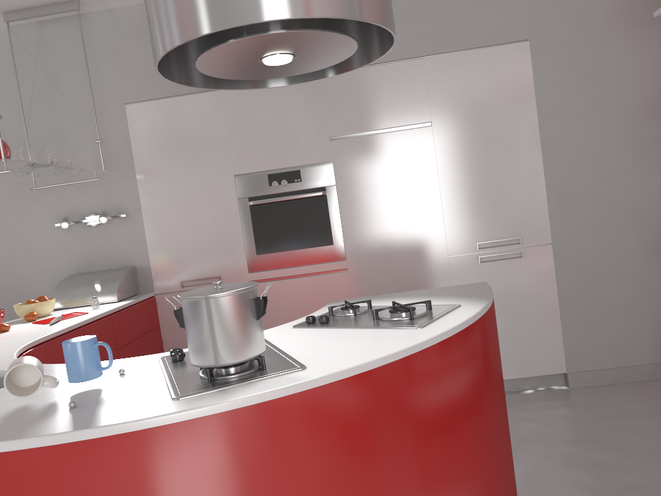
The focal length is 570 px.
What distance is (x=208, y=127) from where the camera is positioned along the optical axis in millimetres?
3426

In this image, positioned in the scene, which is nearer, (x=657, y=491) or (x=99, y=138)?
(x=657, y=491)

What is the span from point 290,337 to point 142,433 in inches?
24.3

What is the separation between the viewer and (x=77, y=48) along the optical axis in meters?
3.45

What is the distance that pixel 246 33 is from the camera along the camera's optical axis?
141 centimetres

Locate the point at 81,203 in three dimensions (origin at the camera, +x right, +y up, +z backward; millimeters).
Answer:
(-1531, 272, -3522)

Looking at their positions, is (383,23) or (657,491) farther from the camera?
(657,491)

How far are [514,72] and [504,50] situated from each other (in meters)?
0.14

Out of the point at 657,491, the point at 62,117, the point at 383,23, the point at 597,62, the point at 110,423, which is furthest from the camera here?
the point at 62,117

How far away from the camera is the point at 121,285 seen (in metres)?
3.30

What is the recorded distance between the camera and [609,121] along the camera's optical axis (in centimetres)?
325

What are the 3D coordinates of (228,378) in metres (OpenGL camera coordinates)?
(-0.23, -0.30, -1.29)

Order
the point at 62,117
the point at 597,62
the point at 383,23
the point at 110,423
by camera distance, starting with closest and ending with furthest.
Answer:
the point at 110,423 → the point at 383,23 → the point at 597,62 → the point at 62,117

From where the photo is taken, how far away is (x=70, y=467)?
1.09 meters

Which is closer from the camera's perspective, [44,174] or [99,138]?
[44,174]

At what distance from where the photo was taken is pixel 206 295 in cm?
126

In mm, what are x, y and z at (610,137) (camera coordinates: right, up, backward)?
(1596, 630, -3258)

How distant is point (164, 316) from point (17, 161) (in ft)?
4.50

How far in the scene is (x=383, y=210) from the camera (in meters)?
3.38

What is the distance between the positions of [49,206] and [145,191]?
0.62 metres

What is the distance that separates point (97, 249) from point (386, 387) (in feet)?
8.95

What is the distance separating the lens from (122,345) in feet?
9.91

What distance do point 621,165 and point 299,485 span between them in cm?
286
